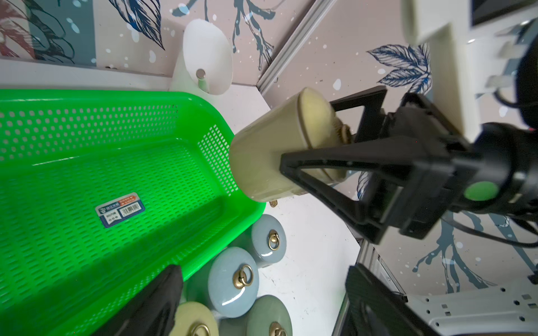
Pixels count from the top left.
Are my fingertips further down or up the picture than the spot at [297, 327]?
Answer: Up.
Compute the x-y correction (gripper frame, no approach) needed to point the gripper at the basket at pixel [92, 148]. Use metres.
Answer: 0.272 m left; 0.026 m down.
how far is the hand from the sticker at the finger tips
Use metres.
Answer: 0.298 m.
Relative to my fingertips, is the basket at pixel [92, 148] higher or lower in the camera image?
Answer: Higher.
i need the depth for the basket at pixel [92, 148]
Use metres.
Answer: 0.297 m.
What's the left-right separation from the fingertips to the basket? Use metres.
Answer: 0.272 m left.
